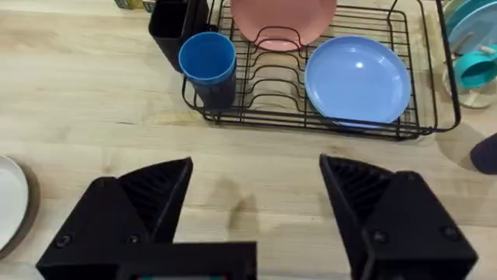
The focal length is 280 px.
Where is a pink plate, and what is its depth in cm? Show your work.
Position in the image: (283, 19)
Opposite edges: (236, 25), (328, 25)
Size in the image = 328 - 236 = 92 px
True size: about 16.4 cm
Distance from the camera = focal length * true size / size in the image = 280 * 16.4 / 92 = 49.9 cm
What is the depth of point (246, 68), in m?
0.525
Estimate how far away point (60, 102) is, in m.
0.509
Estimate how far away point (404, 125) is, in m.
0.406
